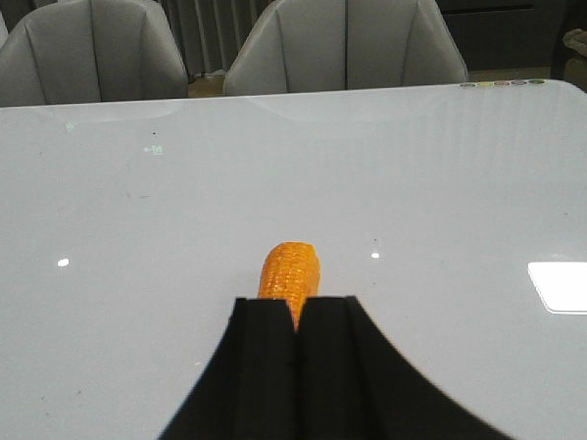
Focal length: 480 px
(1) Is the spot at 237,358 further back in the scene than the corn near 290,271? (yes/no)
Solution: No.
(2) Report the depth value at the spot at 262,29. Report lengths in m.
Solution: About 1.018 m.
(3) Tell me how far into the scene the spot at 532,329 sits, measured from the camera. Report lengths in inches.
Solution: About 13.5 in.
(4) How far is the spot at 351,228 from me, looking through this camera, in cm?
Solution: About 47.2 cm.
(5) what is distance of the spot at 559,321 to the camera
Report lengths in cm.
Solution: About 34.9 cm.
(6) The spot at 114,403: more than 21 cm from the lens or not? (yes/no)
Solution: Yes.
